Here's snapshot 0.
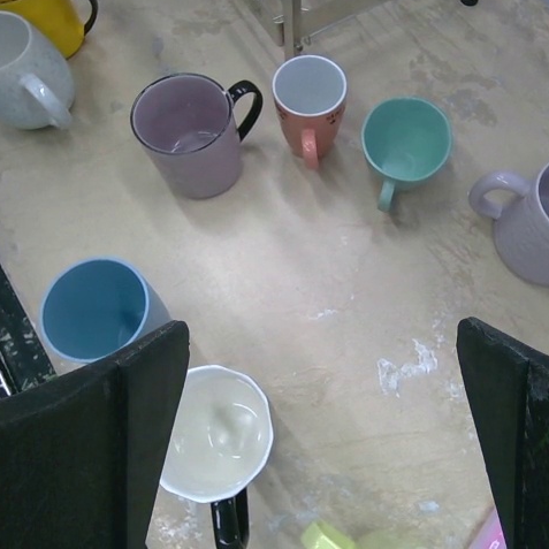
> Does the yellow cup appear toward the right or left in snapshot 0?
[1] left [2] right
1
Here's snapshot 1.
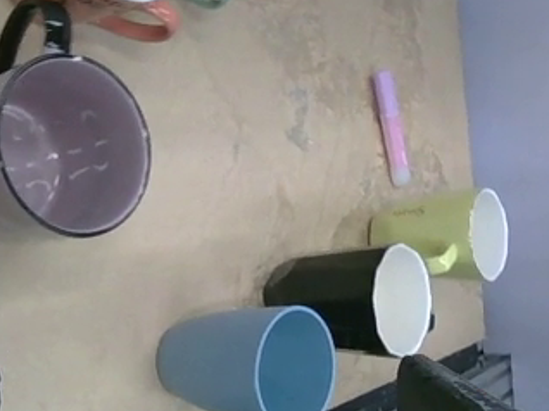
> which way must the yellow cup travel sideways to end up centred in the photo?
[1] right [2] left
2
